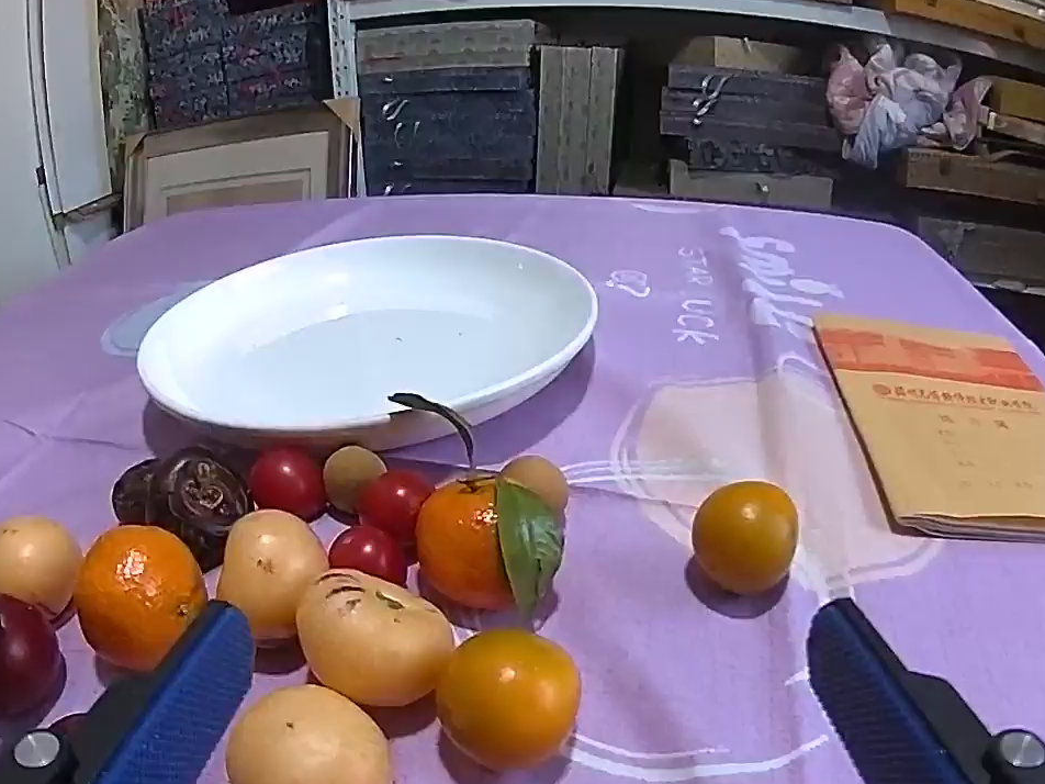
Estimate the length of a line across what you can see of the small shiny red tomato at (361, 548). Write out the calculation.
True span ≈ 2.5 cm
Opposite edges: (332, 541), (405, 559)
Span in the image = √((405 − 332)² + (559 − 541)²) = 75 px
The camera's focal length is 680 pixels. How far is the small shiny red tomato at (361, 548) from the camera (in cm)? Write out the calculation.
Distance from the camera = focal length × true span ÷ span in the image = 680 × 2.5 ÷ 75 = 22.7 cm
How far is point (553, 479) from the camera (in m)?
0.251
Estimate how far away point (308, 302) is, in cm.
43.4
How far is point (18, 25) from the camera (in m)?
0.994
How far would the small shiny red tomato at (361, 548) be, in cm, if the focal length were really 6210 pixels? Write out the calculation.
Distance from the camera = focal length × true span ÷ span in the image = 6210 × 2.5 ÷ 75 = 207.0 cm
